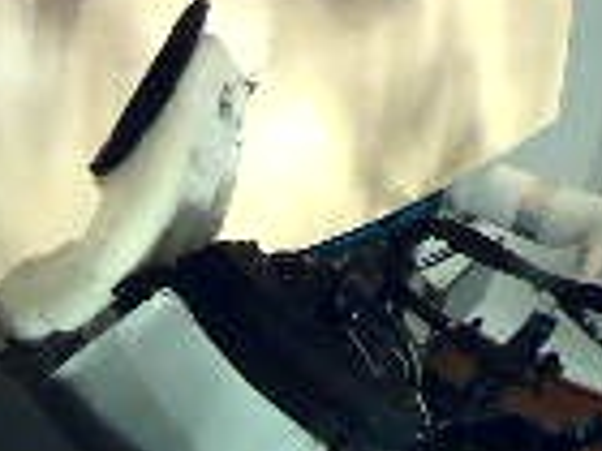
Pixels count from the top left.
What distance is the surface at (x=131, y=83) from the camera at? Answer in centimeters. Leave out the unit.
17.9

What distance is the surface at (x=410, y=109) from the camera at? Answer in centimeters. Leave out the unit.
32.5

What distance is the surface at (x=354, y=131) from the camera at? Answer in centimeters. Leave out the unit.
29.8

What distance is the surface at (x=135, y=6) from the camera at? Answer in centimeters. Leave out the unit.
15.0

